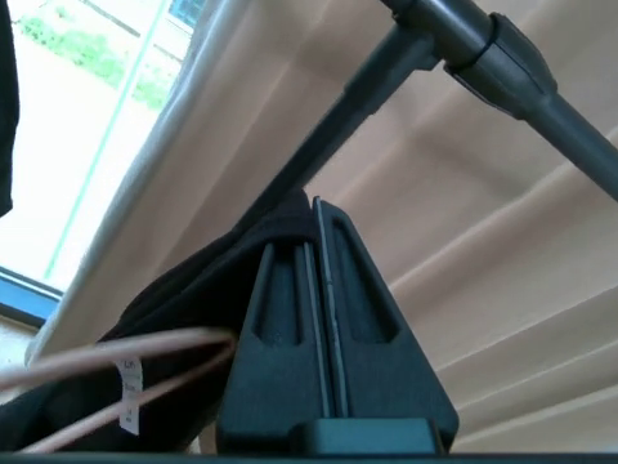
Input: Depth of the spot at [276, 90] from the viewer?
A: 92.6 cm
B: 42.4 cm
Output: B
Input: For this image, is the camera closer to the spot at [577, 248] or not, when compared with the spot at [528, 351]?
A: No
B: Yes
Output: B
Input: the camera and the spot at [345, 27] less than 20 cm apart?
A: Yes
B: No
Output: B
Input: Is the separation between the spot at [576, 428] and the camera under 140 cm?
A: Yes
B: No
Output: A
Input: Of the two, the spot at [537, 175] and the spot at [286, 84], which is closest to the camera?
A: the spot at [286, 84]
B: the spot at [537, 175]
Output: A
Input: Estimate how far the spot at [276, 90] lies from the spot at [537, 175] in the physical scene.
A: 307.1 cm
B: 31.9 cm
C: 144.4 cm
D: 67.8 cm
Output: B
